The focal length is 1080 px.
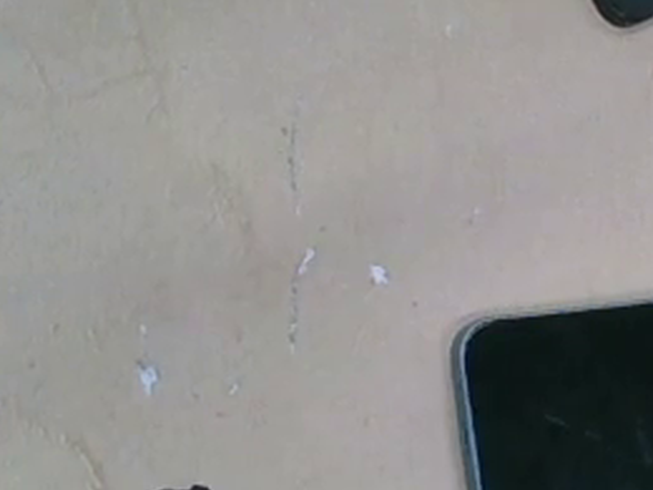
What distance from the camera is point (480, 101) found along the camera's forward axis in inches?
13.47

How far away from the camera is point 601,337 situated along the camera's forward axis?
1.108ft

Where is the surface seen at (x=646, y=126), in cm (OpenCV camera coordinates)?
(10.9, -4.1, 36.0)

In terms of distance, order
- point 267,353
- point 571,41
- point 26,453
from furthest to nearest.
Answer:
point 571,41, point 267,353, point 26,453

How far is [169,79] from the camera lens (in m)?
0.313

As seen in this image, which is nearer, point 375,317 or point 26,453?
point 26,453

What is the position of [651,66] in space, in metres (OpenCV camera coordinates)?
(0.112, -0.063, 0.365)

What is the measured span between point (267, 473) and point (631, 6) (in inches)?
7.62

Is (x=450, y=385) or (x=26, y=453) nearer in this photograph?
(x=26, y=453)

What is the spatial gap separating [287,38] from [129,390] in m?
0.108

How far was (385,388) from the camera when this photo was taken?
318mm

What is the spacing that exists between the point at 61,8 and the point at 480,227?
13.0 centimetres

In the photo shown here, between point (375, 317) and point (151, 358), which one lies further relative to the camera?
point (375, 317)

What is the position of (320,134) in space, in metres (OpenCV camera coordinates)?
(0.000, -0.032, 0.324)

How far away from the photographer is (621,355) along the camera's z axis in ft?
1.111

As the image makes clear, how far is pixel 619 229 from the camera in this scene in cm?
35.1

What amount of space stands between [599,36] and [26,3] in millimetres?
174

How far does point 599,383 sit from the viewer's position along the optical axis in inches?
13.18

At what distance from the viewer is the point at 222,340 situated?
0.306 meters

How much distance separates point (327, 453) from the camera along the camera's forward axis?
1.017ft

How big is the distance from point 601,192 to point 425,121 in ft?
0.213

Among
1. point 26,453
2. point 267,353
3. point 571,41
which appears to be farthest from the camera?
point 571,41

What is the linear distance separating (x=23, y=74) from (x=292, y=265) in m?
0.083
